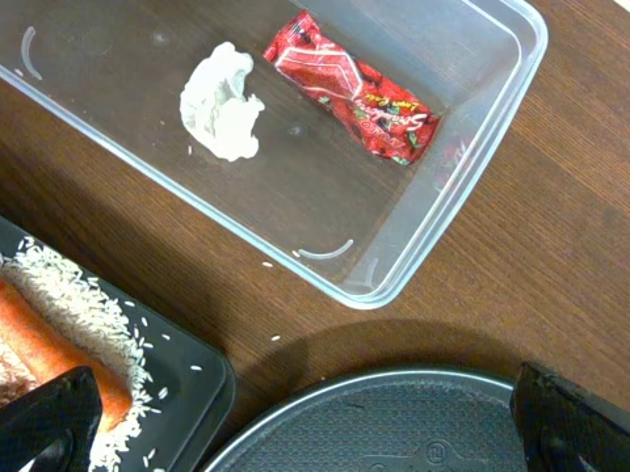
Measured from the camera, the red wrapper at (349, 89) is 12.0 inches away.
Measured from the camera, the spot at (218, 437) is 10.8 inches away.
Measured from the camera, the crumpled white tissue at (219, 102) is 11.0 inches away.
Measured from the camera, the spot at (364, 42) is 12.4 inches away.
Measured from the camera, the orange carrot at (40, 338) is 9.7 inches away.
Measured from the camera, the spot at (105, 84) is 11.7 inches away.
